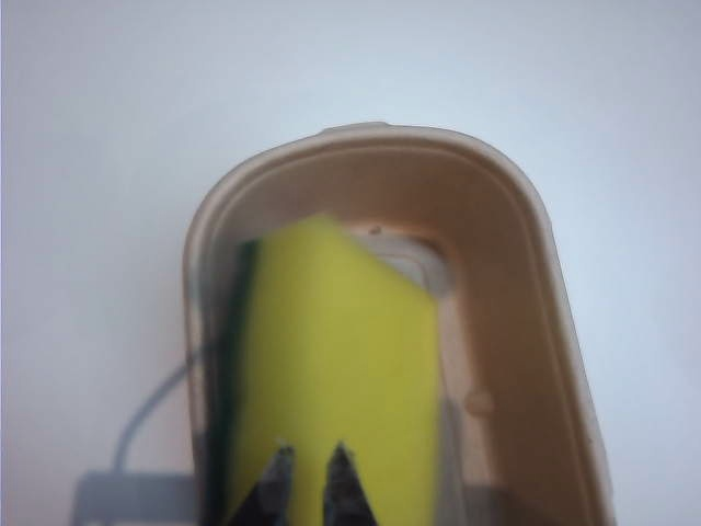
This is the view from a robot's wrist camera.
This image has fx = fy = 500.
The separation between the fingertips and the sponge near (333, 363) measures 47 millimeters.
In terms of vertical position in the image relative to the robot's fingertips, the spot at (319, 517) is further down.
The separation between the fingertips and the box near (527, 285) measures 96 millimeters.
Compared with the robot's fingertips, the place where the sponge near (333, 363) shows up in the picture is higher.
